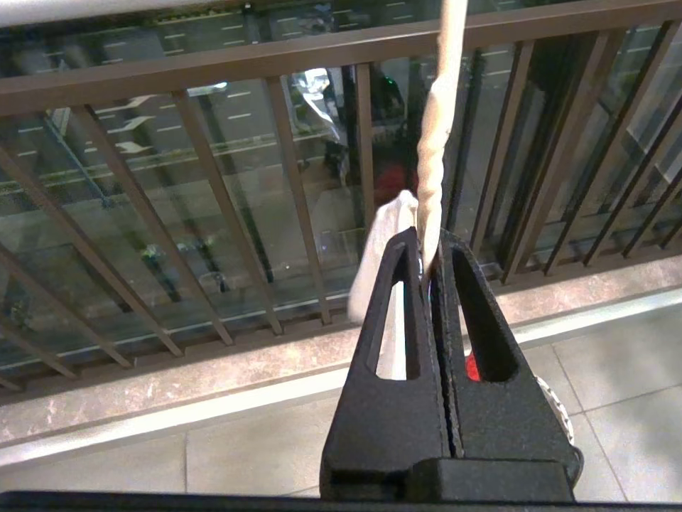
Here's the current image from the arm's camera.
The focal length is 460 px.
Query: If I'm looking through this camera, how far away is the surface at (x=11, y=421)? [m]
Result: about 1.29 m
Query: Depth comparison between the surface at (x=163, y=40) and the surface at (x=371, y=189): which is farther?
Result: the surface at (x=371, y=189)
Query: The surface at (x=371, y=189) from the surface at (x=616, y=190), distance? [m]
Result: about 0.63 m
